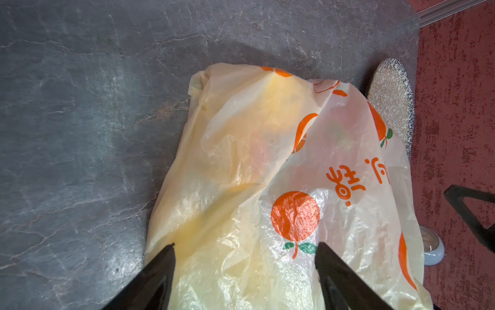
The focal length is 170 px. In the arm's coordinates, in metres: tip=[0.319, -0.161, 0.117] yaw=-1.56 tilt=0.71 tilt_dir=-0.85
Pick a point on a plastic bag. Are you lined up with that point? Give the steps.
Plastic bag: at (270, 186)
Going straight down, the gripper lands at: (221, 229)
Offset right in the image: about 0.046 m
Offset up in the image: about 0.023 m
Image right, in the arm's axes = (cos(yaw), sin(yaw)) = (cos(-1.56), sin(-1.56)) = (0.011, -1.000)
Image up, in the arm's axes = (-sin(yaw), cos(yaw)) = (1.000, 0.011)
Move = offset right * image right + offset up * image up = 0.046 * (0.011, -1.000) + 0.023 * (1.000, 0.011) = (0.024, -0.046) m
Target = tip + move = (0.319, -0.161) + (0.024, -0.046) = (0.343, -0.207) m
Length of the move = sqrt(0.024^2 + (-0.046)^2) = 0.052 m
Lined up (within 0.02 m)? 0.052 >= 0.02, so no
